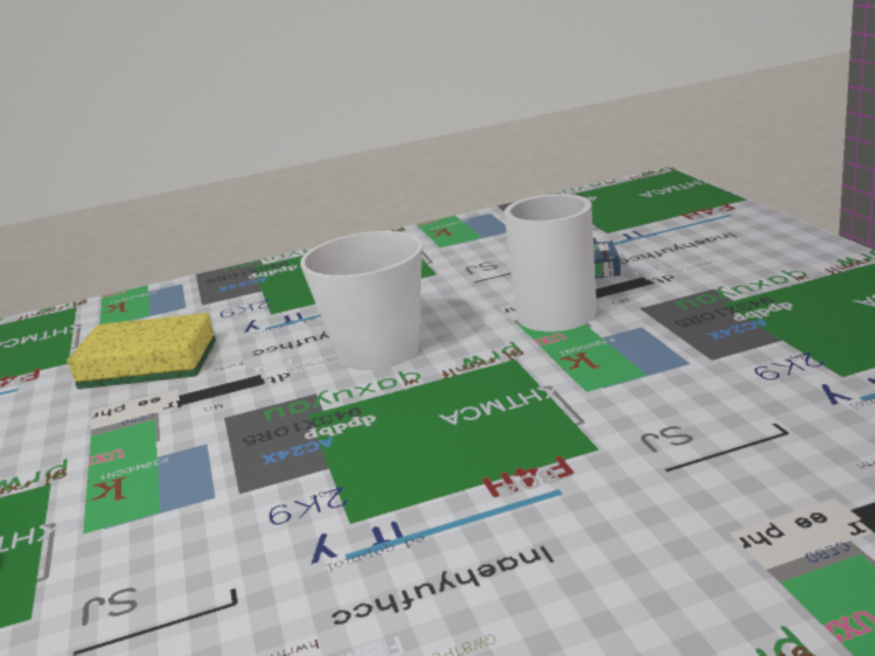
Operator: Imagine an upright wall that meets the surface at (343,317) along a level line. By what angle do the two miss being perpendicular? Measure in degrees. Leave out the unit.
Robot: 80
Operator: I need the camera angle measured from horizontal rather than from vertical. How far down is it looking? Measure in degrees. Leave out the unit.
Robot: 25
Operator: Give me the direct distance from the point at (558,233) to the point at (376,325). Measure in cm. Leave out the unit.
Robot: 14.6
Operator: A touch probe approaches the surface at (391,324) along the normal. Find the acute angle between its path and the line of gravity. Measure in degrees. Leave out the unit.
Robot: 80
